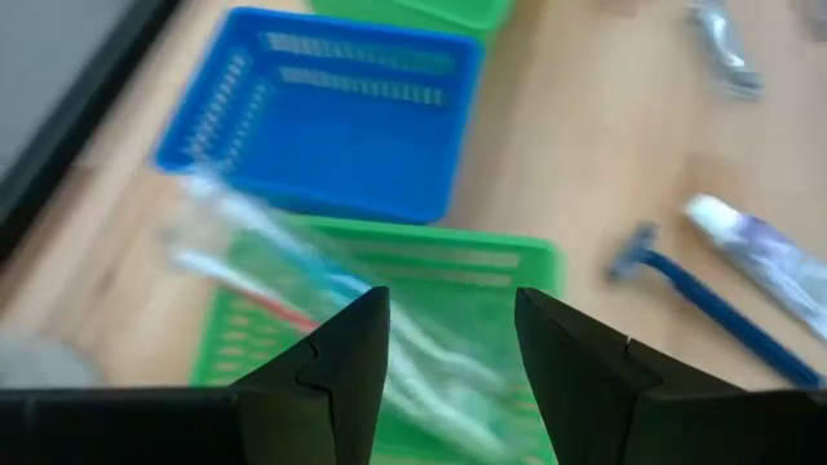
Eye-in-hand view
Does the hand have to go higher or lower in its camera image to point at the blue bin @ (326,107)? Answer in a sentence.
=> To point straight at the blue bin @ (326,107), the robot's hand shifts in its camera picture up.
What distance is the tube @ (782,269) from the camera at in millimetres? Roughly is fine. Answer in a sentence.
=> The scene depth at the tube @ (782,269) is 219 mm.
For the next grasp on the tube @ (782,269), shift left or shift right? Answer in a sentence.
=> In the photo, the tube @ (782,269) is found to the right of the gripper.
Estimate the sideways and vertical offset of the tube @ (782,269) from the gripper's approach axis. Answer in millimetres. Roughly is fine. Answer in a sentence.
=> The sideways and vertical offset from the gripper's axis to the tube @ (782,269) is 183 mm to the right and 36 mm down.
